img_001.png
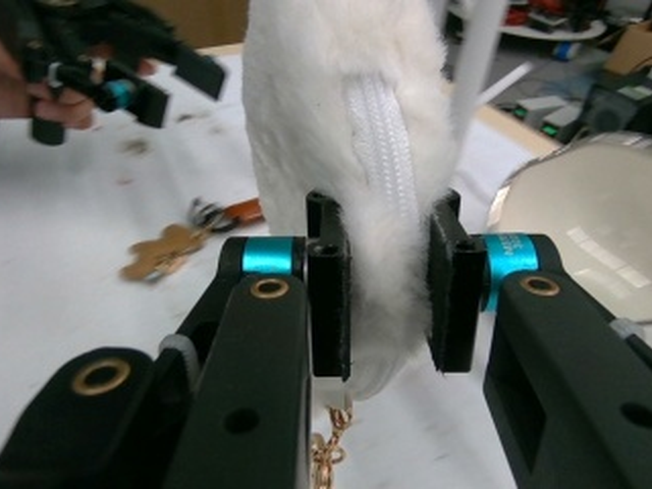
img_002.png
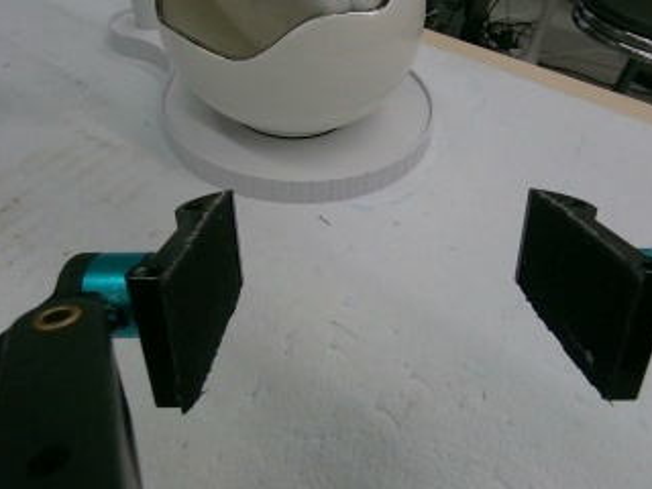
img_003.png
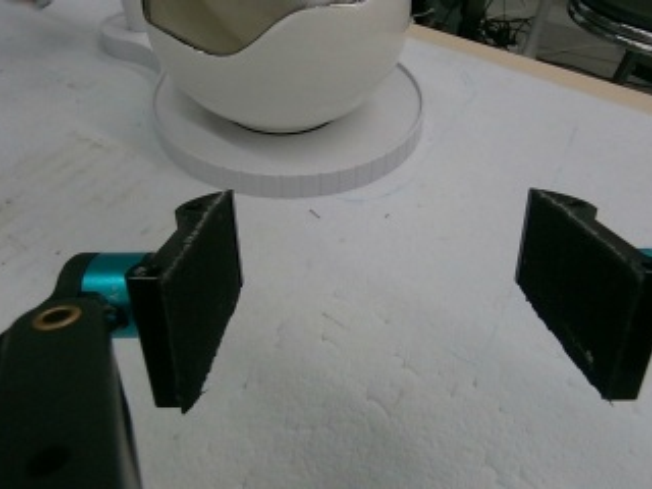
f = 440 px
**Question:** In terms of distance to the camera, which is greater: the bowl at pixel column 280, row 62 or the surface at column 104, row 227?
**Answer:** the surface at column 104, row 227

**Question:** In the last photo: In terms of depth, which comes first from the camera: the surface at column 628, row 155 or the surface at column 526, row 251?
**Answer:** the surface at column 526, row 251

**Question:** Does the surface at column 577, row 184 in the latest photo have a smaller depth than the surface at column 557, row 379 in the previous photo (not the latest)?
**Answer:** no

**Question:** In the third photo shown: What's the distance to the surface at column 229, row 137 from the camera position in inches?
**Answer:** 9.7 inches

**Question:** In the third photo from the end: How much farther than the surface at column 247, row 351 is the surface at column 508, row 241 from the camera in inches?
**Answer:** 1.2 inches

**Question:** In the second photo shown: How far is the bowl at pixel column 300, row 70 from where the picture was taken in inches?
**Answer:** 7.4 inches

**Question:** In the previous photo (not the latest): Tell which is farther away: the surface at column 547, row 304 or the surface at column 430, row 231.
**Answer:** the surface at column 430, row 231

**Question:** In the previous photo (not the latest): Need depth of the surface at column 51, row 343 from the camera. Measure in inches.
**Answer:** 2.6 inches

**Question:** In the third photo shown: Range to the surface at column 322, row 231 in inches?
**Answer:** 8.6 inches

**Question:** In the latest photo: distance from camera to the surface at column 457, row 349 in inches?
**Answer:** 7.0 inches

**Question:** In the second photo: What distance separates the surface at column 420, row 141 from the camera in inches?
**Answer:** 10.0 inches

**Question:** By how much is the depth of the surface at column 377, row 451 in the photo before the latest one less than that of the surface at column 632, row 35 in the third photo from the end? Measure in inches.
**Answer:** 82.4 inches

